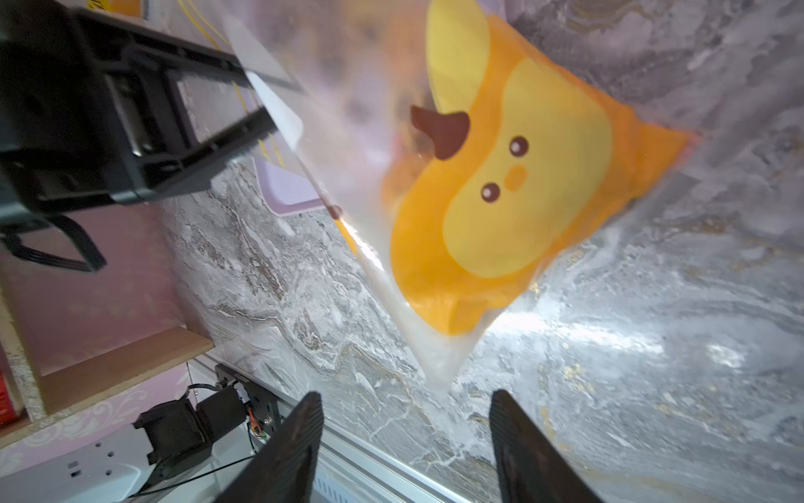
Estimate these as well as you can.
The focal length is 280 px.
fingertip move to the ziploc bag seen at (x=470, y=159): 0.027m right, 0.066m up and 0.055m forward
